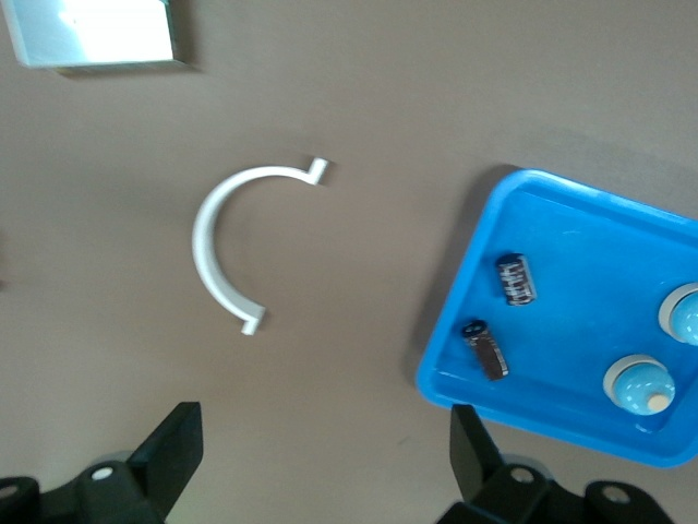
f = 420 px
Input: How far ahead along the tool axis is the tray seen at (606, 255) from the TCP, in mm? Number only.
Output: 271
Input: Which way is the white curved bracket from the gripper, left or right?
Output: left
Input: How far do you have to raise or lower the gripper, in its own frame, to point straight at the tray, in mm?
Output: up by 50
Input: How far must I push the gripper forward so the fingertips line up with the white curved bracket, in mm? Number only.
Output: 281
